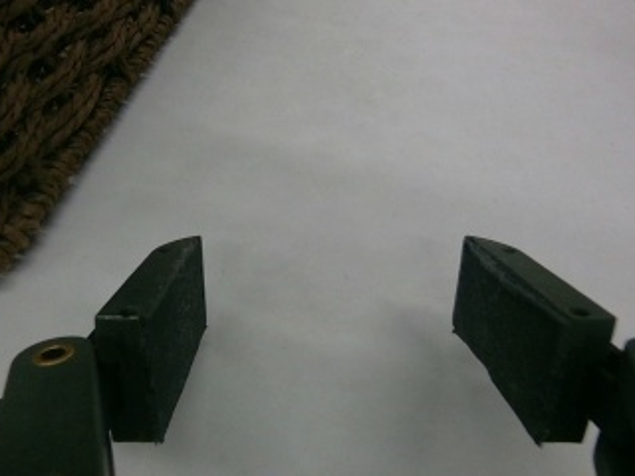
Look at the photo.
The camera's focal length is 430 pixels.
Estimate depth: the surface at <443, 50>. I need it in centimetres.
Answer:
Roughly 20.5 cm.
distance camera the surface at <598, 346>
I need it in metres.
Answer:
Roughly 0.067 m.
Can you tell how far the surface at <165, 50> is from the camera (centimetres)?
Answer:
Roughly 18.2 cm.
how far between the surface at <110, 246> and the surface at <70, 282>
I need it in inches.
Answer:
Roughly 0.6 in.
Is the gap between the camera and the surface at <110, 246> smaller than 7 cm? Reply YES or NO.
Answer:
NO.
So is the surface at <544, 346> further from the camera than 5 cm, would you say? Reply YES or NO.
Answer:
YES.
